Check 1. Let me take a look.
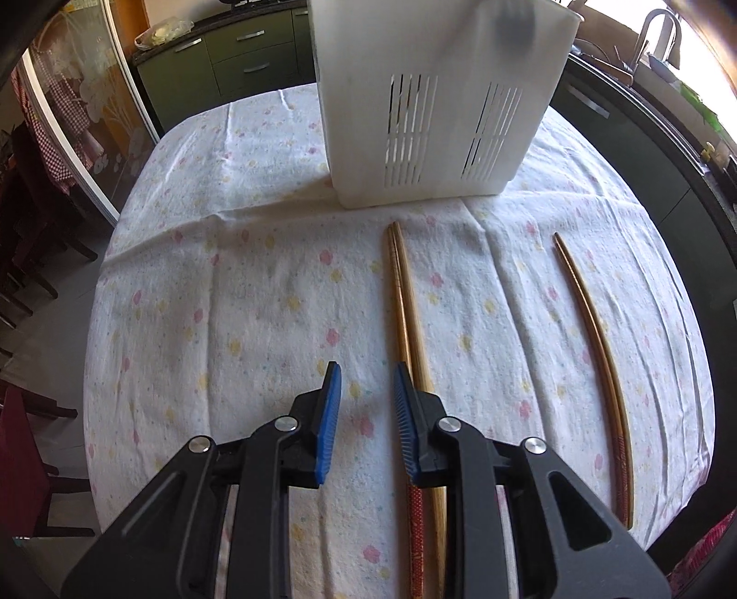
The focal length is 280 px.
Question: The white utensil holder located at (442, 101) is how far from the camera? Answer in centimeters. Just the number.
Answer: 11.5

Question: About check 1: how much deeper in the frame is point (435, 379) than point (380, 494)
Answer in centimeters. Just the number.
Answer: 2.5

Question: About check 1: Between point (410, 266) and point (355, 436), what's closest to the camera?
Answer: point (355, 436)

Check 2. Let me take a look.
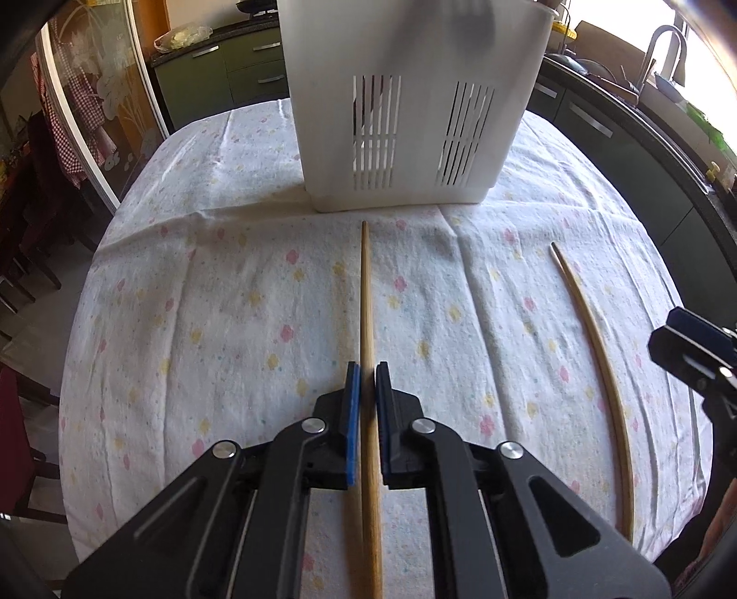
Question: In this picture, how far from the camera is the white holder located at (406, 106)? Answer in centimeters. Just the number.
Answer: 12.2

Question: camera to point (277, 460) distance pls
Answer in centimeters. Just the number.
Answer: 6.4

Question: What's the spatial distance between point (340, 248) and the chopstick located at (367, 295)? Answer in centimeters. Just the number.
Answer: 3.9

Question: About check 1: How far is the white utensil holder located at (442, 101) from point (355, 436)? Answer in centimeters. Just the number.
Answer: 17.4

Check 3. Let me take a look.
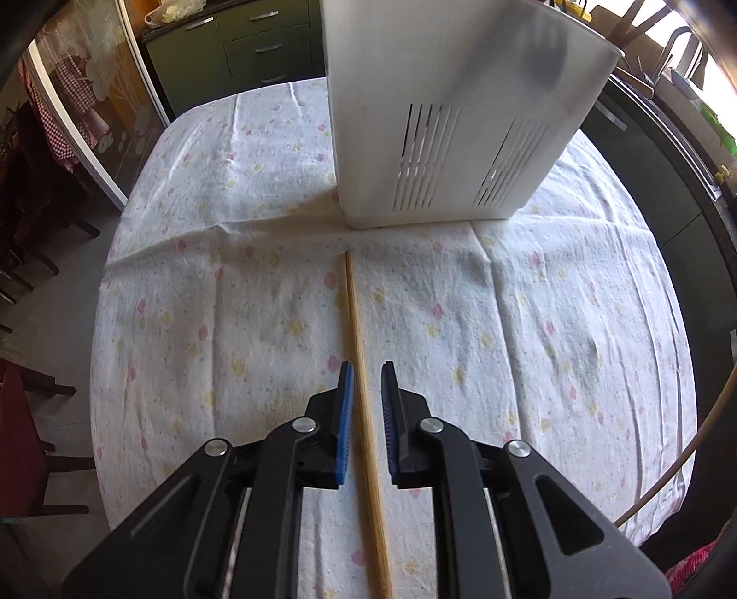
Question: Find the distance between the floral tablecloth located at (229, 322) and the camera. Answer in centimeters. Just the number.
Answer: 16.0

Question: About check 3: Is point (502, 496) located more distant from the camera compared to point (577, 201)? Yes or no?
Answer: no

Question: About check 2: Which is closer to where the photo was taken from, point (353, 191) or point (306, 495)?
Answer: point (306, 495)

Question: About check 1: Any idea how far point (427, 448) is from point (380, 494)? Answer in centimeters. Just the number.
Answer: 6.6

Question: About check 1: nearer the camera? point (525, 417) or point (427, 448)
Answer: point (427, 448)

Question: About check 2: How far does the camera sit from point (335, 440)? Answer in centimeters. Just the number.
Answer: 7.7

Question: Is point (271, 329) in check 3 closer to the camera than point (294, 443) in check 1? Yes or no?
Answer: no

